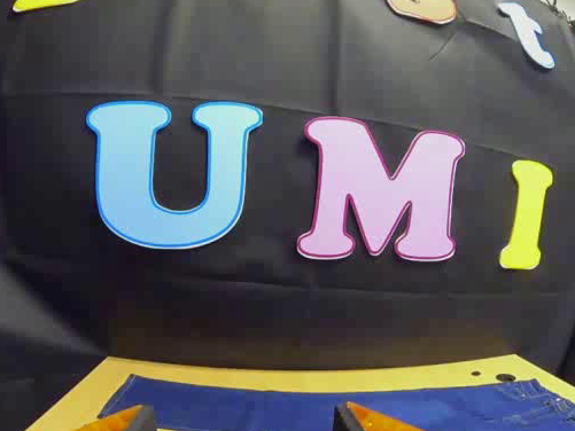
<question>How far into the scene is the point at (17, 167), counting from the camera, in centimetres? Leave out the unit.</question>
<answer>62.0</answer>
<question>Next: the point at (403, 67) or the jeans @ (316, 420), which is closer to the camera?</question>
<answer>jeans @ (316, 420)</answer>
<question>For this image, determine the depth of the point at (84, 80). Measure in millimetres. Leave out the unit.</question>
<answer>624</answer>
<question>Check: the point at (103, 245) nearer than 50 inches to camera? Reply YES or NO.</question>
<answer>YES.</answer>
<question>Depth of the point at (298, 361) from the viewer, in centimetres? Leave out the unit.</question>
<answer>78.4</answer>
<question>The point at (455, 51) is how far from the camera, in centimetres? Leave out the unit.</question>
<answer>77.4</answer>
